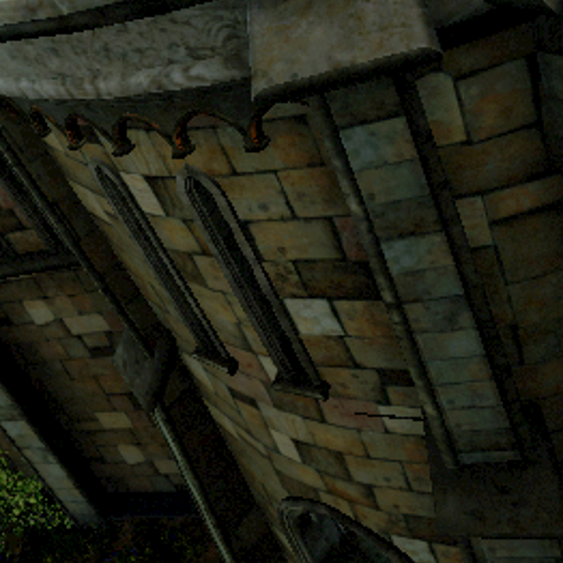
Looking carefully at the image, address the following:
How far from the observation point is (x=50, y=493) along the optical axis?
43.9 feet

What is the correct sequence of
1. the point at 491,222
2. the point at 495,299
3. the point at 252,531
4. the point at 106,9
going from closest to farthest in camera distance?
the point at 106,9 → the point at 491,222 → the point at 495,299 → the point at 252,531

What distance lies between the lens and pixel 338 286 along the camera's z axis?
17.7 feet

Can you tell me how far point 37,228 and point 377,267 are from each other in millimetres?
6455

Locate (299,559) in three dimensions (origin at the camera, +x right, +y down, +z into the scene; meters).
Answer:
(0.17, 3.41, 10.01)

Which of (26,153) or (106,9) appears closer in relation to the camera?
(106,9)

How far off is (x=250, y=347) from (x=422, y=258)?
244 cm

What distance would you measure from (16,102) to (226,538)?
6.81 metres

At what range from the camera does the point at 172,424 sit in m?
8.64

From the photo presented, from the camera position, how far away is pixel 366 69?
3.13 metres

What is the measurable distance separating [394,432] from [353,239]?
2.43 meters

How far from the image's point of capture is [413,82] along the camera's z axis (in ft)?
11.7

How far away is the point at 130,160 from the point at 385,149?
2.12 m

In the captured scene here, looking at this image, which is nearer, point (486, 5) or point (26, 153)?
point (486, 5)

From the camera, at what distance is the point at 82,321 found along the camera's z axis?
1083cm

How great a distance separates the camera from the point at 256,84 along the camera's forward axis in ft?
10.8

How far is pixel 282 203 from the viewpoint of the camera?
15.9ft

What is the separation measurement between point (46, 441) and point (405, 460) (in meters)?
7.42

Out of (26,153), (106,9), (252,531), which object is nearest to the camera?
(106,9)

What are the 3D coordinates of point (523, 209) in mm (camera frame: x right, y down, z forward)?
(1543, -503, 4617)

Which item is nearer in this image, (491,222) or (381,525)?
(491,222)

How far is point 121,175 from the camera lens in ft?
17.6

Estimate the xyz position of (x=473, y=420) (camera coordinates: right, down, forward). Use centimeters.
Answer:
(143, 97, 578)
